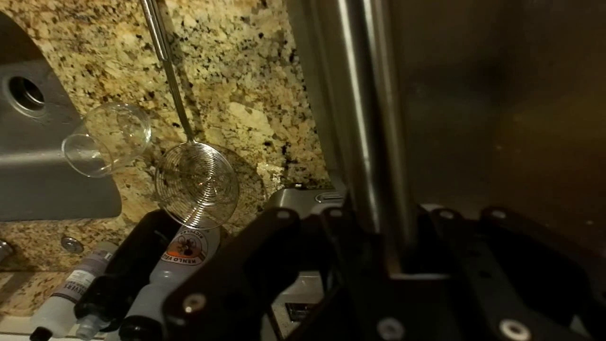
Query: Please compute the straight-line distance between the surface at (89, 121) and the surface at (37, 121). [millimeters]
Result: 525 millimeters.
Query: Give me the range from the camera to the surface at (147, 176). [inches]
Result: 23.8 inches.
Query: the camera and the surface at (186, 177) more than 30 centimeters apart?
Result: Yes.
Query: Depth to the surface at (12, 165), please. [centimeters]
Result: 98.2 centimeters.
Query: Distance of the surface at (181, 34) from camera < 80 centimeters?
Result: Yes.
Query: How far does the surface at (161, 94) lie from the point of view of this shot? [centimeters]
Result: 51.0 centimeters.
